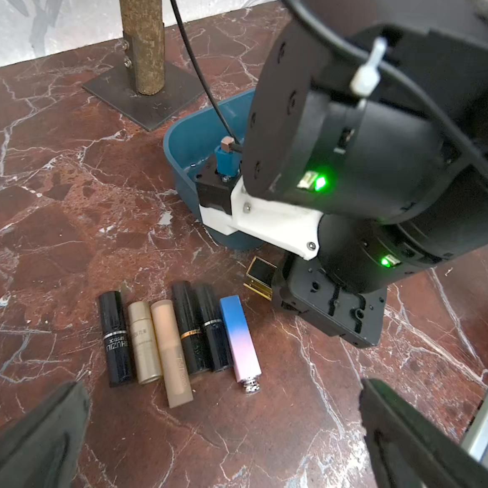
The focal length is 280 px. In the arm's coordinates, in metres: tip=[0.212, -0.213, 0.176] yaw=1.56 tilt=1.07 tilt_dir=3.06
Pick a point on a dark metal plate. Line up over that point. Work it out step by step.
Dark metal plate: at (149, 110)
Spot straight below the gripper: (196, 420)
Offset right in the image ≈ -0.090 m
Offset up in the image ≈ 0.370 m
Image right, in the arm's axes = (cos(yaw), sin(yaw)) = (cos(1.56), sin(1.56)) = (0.011, 1.000)
Image up, in the arm's axes = (-sin(yaw), cos(yaw)) = (-1.000, 0.011)
Move = offset right × image right + offset up × image up = -0.090 × (0.011, 1.000) + 0.370 × (-1.000, 0.011) = (-0.371, -0.086) m
New position = tip + move = (0.212, -0.213) + (-0.371, -0.086) = (-0.159, -0.299) m
Distance to move = √((-0.371)² + (-0.086)²) = 0.381 m
Lined up before moving (within 0.02 m)? 0.381 ≥ 0.02, so no
